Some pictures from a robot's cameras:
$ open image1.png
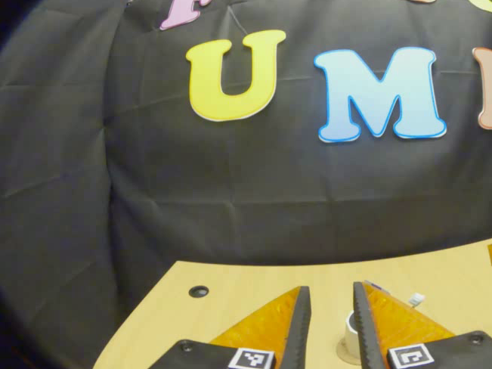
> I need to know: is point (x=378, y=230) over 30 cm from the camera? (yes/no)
yes
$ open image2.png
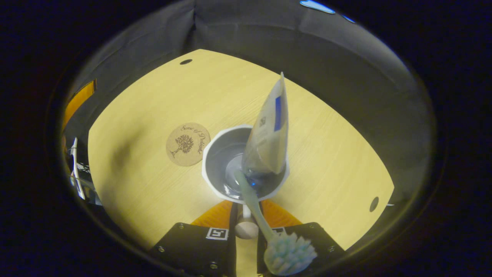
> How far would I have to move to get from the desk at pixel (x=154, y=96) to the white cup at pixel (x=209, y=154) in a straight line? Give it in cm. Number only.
30.2
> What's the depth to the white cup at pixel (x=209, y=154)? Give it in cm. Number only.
11.0
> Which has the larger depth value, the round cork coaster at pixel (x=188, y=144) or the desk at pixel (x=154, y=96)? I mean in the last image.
desk
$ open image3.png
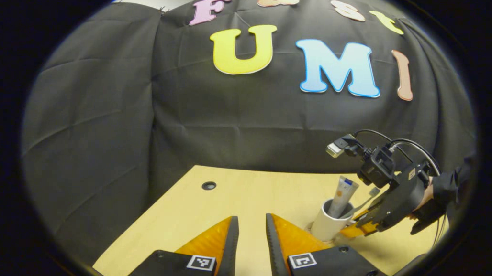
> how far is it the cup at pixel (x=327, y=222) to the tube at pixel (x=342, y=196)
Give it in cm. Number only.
8.4
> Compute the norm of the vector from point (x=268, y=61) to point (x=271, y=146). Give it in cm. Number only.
50.0
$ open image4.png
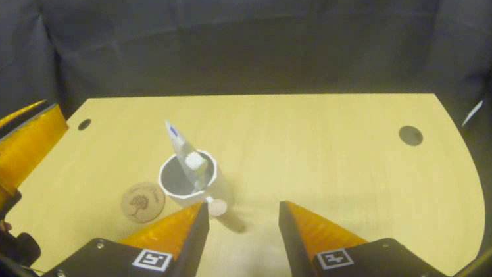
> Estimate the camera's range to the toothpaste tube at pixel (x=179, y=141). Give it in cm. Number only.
20.7
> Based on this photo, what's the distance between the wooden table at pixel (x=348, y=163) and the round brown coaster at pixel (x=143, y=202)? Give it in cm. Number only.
33.9
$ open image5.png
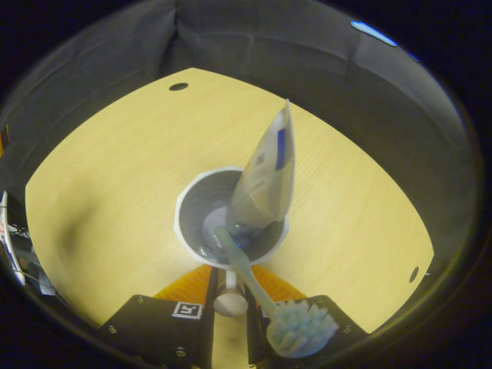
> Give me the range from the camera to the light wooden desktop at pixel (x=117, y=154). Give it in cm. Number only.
22.0
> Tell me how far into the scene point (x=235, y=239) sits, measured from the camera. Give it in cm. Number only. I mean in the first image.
76.6
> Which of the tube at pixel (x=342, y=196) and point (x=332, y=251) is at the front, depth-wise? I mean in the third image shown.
point (x=332, y=251)
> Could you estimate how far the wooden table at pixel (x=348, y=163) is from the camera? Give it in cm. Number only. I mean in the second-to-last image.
31.1
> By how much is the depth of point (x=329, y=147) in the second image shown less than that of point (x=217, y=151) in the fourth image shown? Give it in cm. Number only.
16.2
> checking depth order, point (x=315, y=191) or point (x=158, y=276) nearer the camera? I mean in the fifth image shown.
point (x=158, y=276)
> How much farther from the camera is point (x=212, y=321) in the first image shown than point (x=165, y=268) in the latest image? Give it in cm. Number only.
33.3
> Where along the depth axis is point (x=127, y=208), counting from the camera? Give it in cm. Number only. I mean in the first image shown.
88.6
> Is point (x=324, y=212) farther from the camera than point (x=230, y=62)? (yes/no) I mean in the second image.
no
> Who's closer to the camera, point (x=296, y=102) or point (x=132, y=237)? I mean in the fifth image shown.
point (x=132, y=237)
